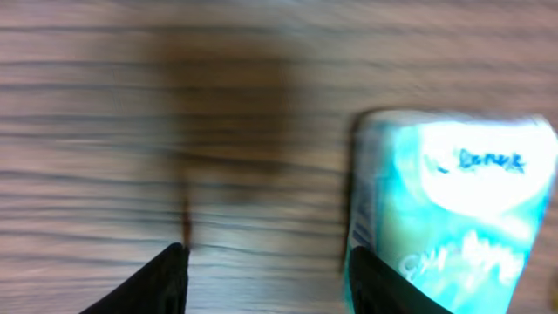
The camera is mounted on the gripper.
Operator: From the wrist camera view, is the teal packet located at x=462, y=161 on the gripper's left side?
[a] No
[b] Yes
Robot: [a]
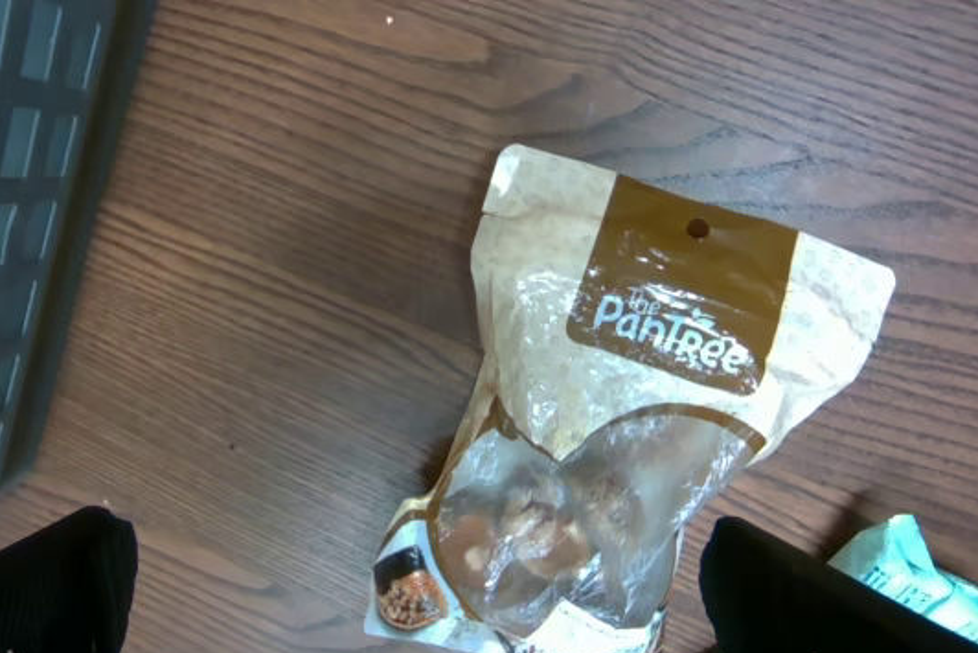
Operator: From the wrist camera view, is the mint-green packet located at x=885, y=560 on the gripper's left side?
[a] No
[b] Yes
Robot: [a]
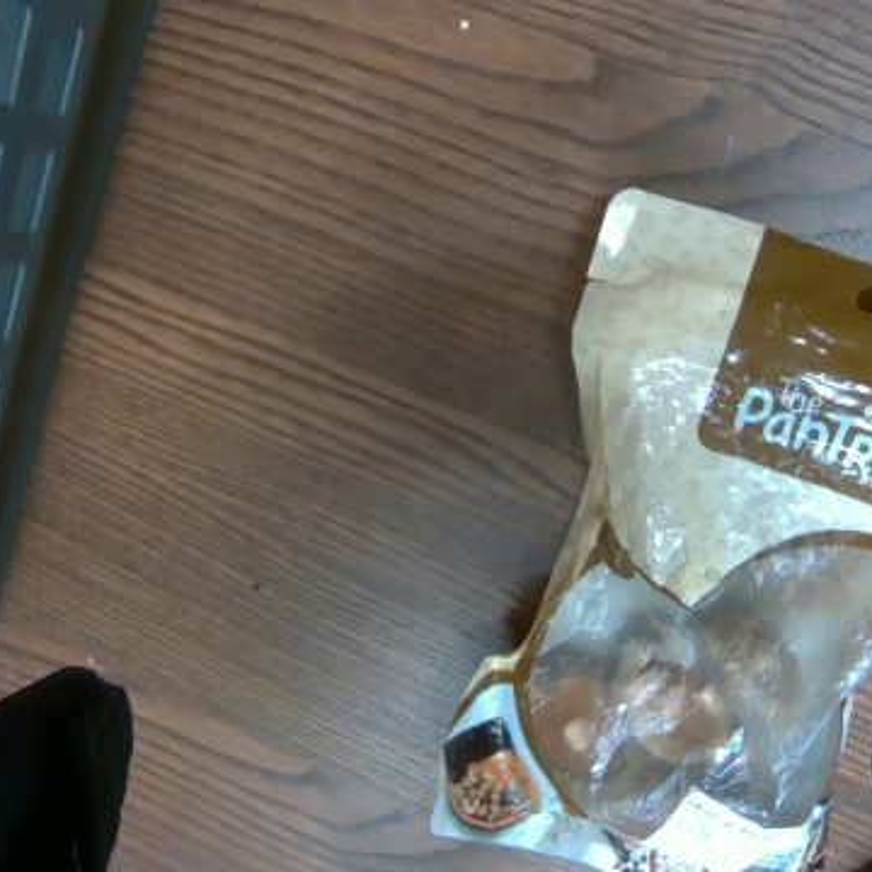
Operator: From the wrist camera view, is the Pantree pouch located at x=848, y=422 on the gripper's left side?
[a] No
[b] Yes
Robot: [a]
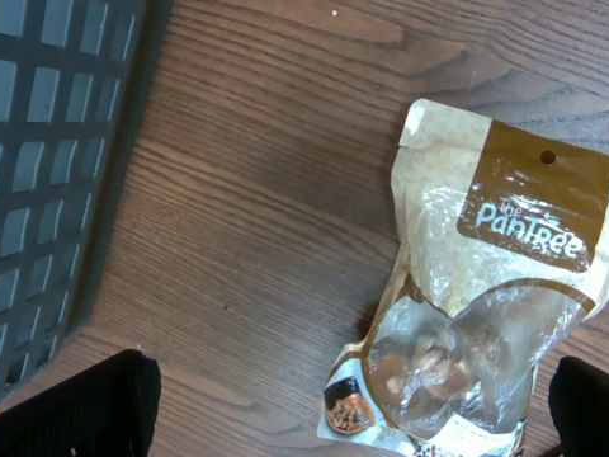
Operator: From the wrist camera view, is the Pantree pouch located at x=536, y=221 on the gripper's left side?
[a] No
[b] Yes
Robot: [a]
